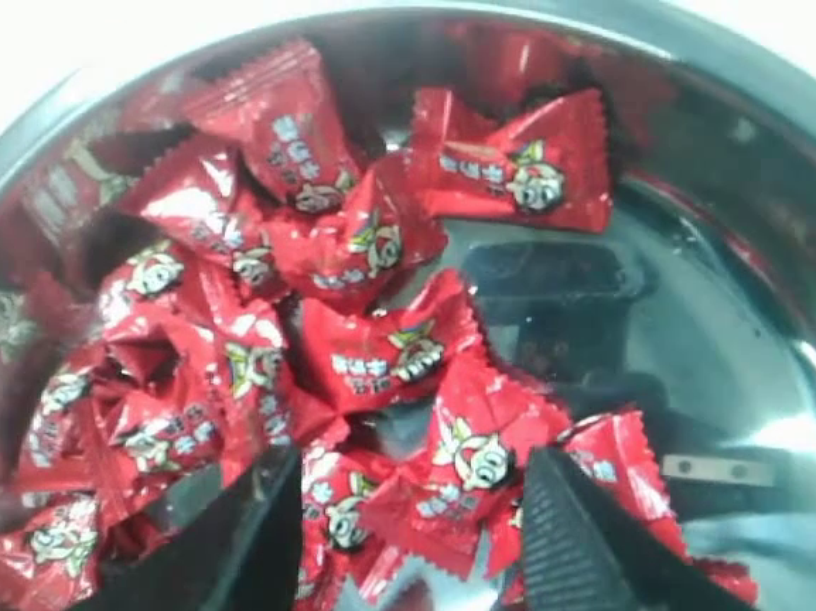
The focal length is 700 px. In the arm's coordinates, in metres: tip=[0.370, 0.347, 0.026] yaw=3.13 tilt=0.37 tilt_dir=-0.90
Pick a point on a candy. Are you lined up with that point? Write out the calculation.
Candy: pixel (471, 458)
Where the gripper would land: (438, 462)
Error right in the image ≈ 0.006 m
Error up in the image ≈ 0.001 m
Image right, in the arm's axes = (cos(yaw), sin(yaw)) = (cos(3.13), sin(3.13)) = (-1.000, 0.012)
Image up, in the arm's axes = (-sin(yaw), cos(yaw)) = (-0.012, -1.000)
Move = error right × image right + error up × image up = 0.006 × (-1.000, 0.012) + 0.001 × (-0.012, -1.000) = (-0.006, -0.001) m
Goal = tip + move = (0.370, 0.347) + (-0.006, -0.001) = (0.364, 0.346) m
Length of the move = √((-0.006)² + (-0.001)²) = 0.006 m
Lined up (within 0.02 m)? 0.006 < 0.02, so yes
